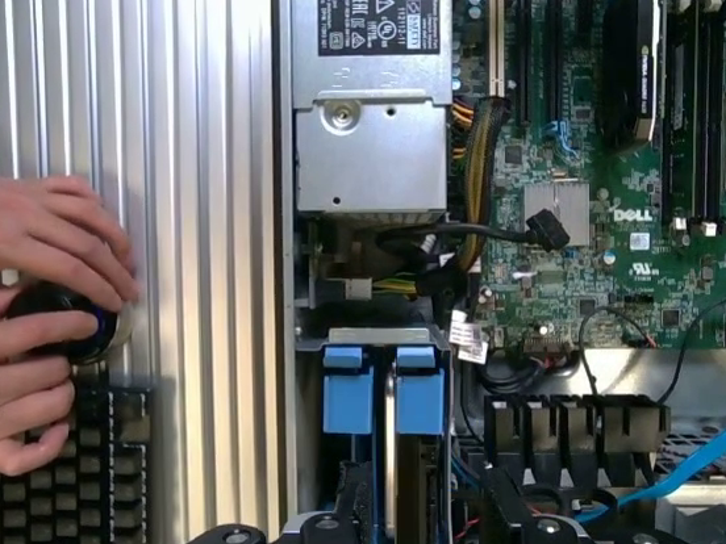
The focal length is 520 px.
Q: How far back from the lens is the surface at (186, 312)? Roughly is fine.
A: Estimated at 0.40 m.
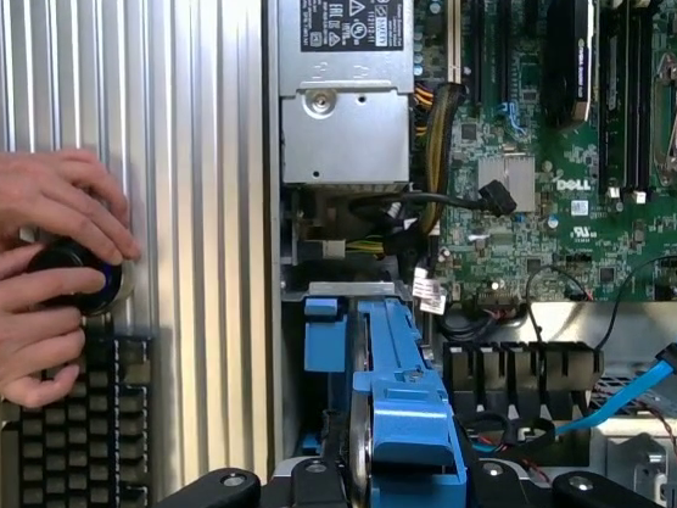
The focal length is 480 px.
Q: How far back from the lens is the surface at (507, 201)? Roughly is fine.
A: Estimated at 0.31 m.
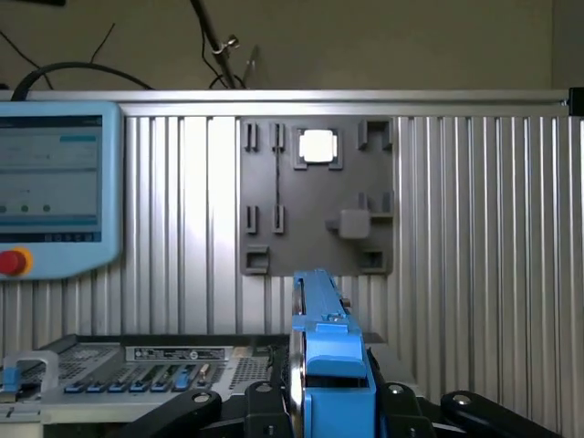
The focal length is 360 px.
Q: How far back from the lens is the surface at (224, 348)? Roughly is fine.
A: Estimated at 0.47 m.
